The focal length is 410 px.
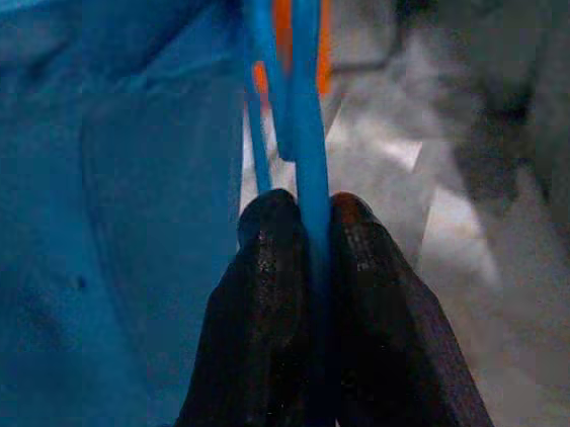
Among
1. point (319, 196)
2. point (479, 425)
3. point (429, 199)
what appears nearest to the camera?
point (479, 425)

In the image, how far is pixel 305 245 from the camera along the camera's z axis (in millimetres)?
75

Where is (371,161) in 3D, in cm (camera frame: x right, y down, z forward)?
(21.1, -12.8, 101.0)

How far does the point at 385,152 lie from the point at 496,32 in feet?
1.19

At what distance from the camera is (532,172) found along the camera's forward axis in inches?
36.05

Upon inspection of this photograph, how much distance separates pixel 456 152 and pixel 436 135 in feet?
0.23

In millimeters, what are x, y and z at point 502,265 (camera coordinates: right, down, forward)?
(427, 102, 815)

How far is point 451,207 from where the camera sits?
89.6 centimetres

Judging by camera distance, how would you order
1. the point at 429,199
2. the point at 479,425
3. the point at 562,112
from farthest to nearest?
the point at 429,199
the point at 562,112
the point at 479,425

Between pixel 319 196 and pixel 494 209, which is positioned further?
pixel 494 209

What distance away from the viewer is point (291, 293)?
0.208ft

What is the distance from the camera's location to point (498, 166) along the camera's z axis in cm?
94.1

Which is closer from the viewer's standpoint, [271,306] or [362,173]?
[271,306]

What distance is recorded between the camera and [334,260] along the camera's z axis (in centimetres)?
7.5

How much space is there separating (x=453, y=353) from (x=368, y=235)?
23mm

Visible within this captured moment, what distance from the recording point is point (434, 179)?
37.28 inches

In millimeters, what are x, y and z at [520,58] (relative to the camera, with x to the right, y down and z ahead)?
(501, -330, 869)

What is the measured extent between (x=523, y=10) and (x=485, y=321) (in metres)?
0.63

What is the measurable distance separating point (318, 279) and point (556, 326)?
85.9 cm

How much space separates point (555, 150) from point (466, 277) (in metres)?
0.30

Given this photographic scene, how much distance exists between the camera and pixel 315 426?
7.0 cm

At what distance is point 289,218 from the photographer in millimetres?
78
